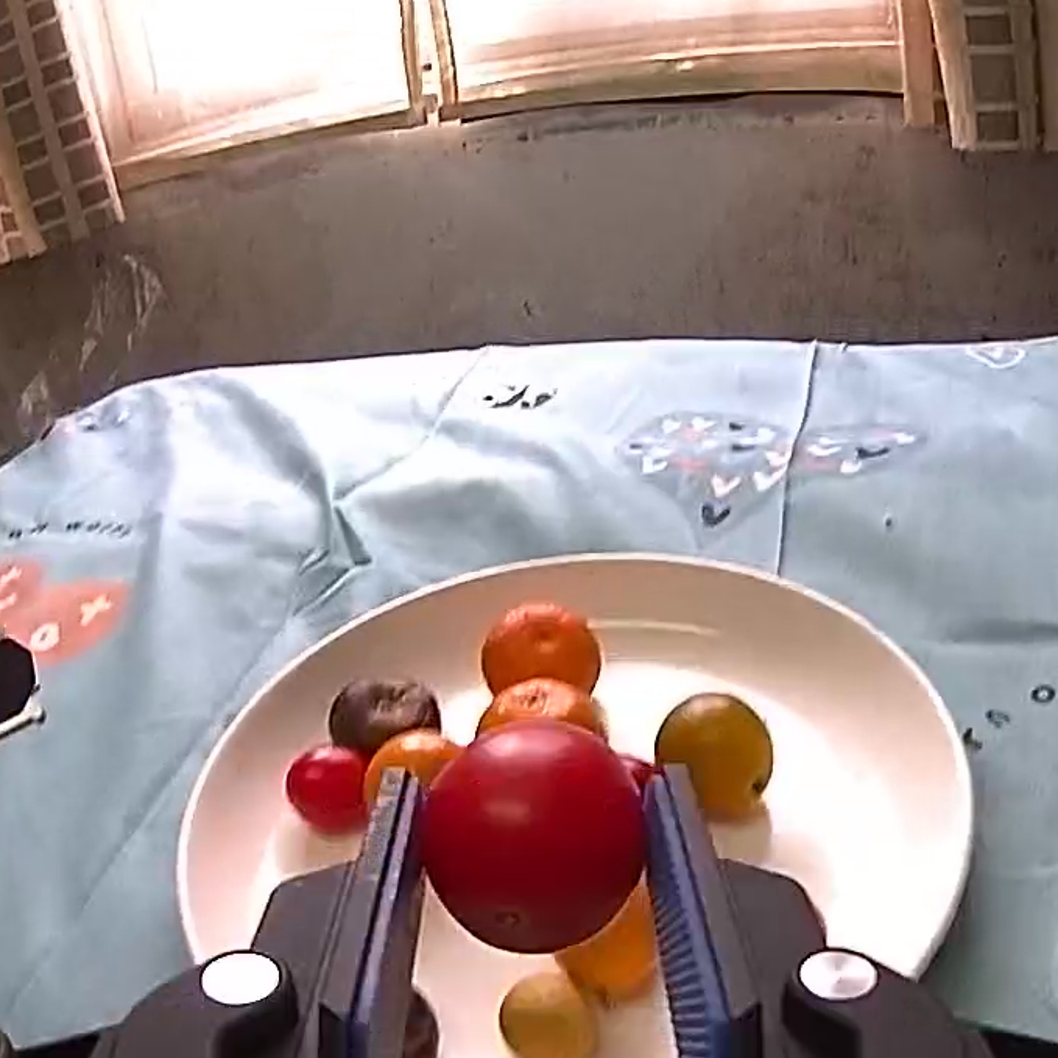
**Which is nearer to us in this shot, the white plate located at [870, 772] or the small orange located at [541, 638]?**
white plate

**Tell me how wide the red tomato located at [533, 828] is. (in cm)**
3.0

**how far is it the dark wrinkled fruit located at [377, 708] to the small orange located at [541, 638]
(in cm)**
6.6

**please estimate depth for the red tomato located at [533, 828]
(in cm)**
11.2

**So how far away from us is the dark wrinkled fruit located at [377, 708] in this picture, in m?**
0.346

